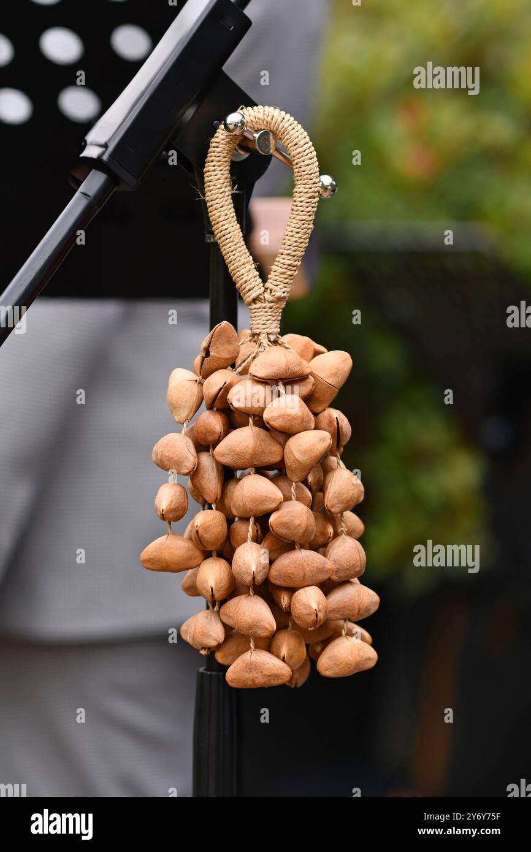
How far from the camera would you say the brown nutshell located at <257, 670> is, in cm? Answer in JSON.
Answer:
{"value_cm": 74.2}
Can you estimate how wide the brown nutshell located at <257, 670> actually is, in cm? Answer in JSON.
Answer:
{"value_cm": 2.2}
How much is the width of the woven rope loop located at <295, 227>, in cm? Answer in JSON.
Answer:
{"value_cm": 6.3}
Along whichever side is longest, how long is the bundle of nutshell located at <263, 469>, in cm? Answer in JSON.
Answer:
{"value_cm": 34.3}
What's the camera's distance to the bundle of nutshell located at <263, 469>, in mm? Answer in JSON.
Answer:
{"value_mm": 773}
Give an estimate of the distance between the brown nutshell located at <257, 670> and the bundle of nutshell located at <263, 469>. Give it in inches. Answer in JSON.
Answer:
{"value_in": 4.7}
